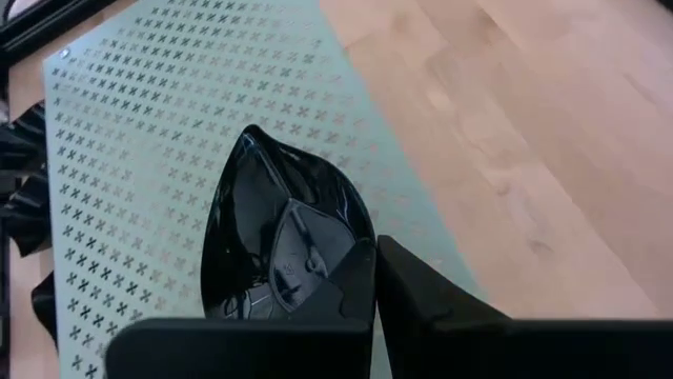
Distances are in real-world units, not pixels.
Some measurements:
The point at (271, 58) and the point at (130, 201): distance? 124mm
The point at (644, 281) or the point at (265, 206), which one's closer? The point at (265, 206)
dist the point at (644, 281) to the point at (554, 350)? 274mm
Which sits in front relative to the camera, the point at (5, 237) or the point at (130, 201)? The point at (130, 201)
